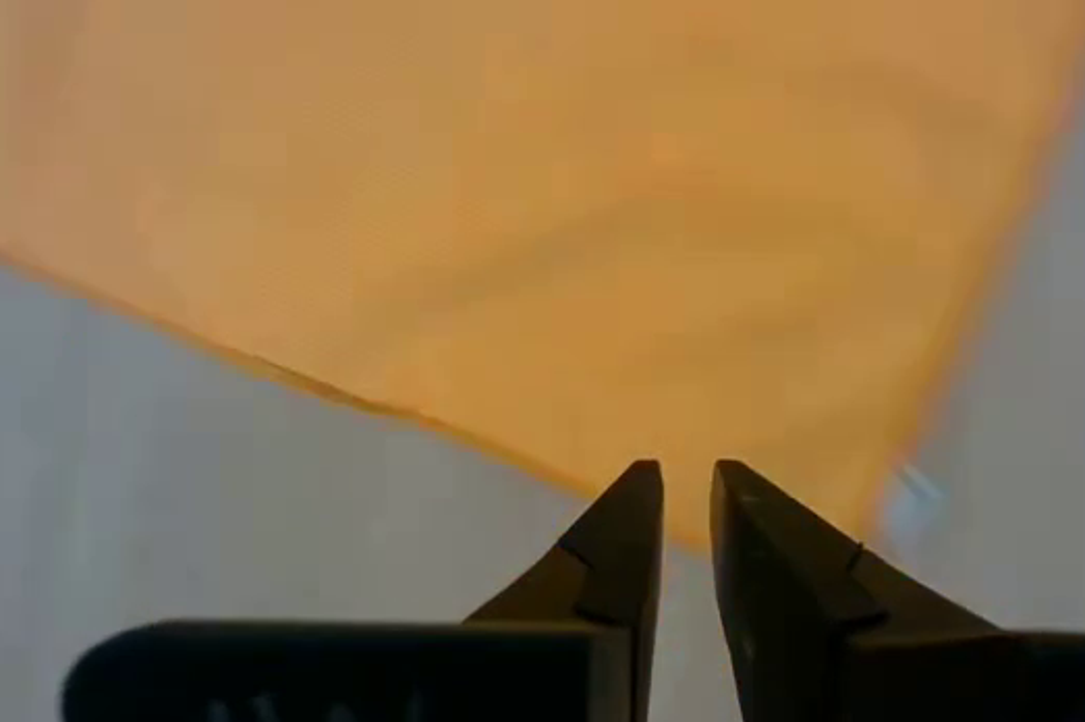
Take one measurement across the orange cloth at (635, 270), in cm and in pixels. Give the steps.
Real size ≈ 28.2 cm
Opposite edges: (40, 270), (986, 270)
Size in the image = 986 − 40 = 946 px
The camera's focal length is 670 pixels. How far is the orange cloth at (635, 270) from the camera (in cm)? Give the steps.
Depth = focal length × real size / size in the image = 670 × 28.2 / 946 = 20.0 cm
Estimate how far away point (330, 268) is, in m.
0.20
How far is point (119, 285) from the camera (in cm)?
20.2
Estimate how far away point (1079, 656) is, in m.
0.04
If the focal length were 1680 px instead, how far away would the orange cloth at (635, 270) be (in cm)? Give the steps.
Depth = focal length × real size / size in the image = 1680 × 28.2 / 946 = 50.1 cm
